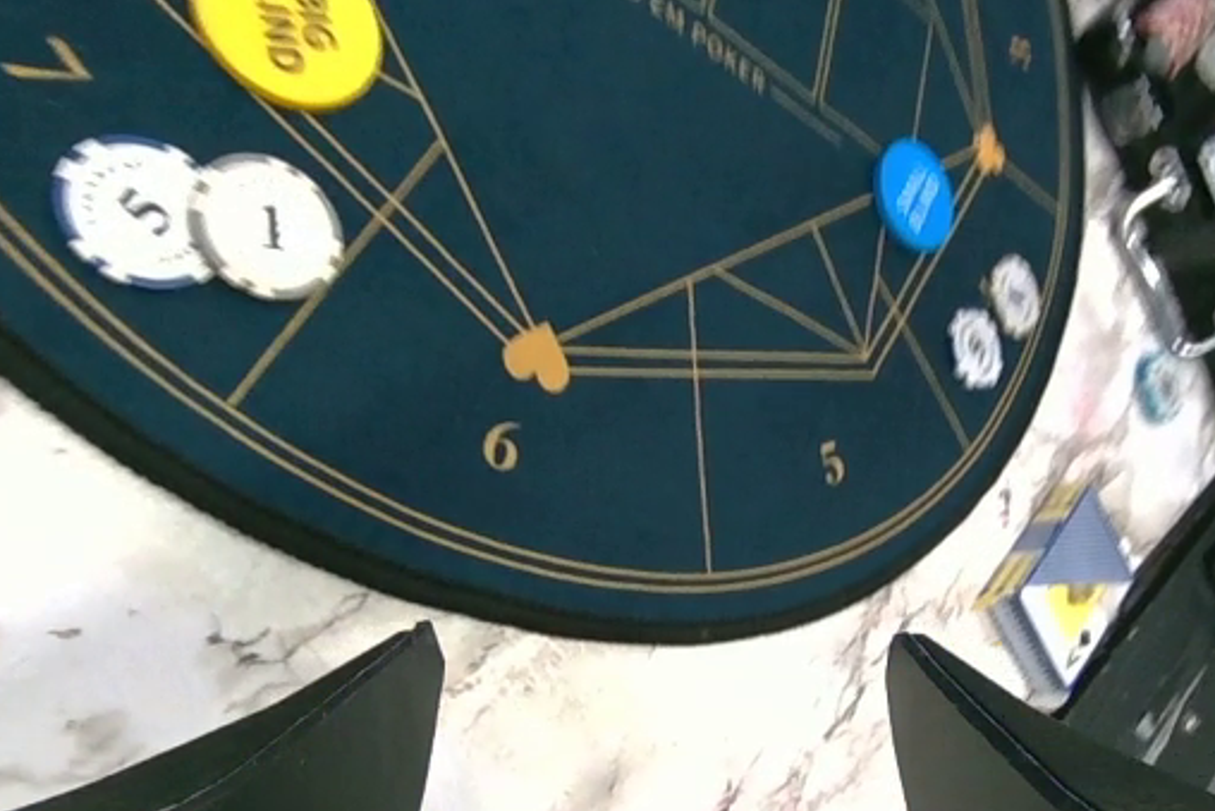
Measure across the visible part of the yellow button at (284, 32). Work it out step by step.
Actual size ~ 5.1 cm
Endpoints: (199, 32), (381, 32)
Size in pixels = 381 - 199 = 182 px
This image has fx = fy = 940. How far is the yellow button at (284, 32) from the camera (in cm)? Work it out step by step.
Distance = focal length * actual size / size in pixels = 940 * 5.1 / 182 = 26.3 cm
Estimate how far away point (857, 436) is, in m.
0.40
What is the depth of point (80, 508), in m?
0.23
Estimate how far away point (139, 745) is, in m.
0.24
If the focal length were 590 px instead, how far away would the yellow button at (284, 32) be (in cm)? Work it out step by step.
Distance = focal length * actual size / size in pixels = 590 * 5.1 / 182 = 16.5 cm
